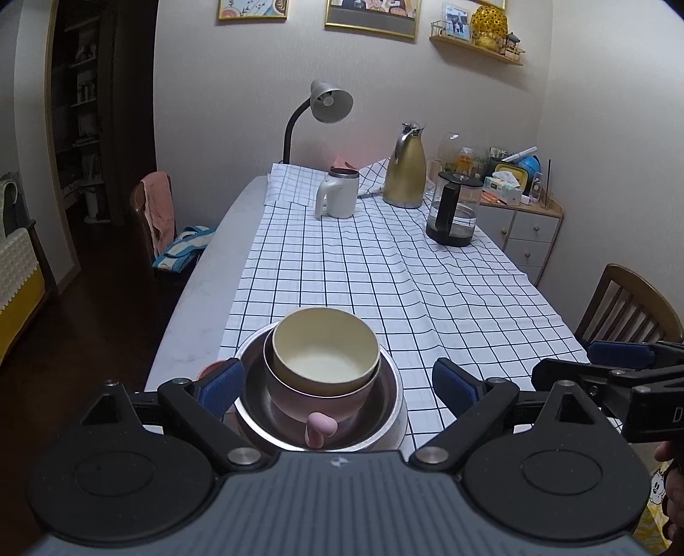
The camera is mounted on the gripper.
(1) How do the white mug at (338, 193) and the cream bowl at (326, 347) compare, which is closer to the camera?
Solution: cream bowl
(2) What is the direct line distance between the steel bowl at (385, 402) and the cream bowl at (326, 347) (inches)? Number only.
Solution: 3.7
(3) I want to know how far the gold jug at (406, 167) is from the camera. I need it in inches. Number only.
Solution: 38.7
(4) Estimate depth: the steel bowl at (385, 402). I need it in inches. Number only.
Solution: 13.3
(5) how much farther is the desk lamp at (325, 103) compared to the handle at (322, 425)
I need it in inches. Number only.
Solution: 27.1
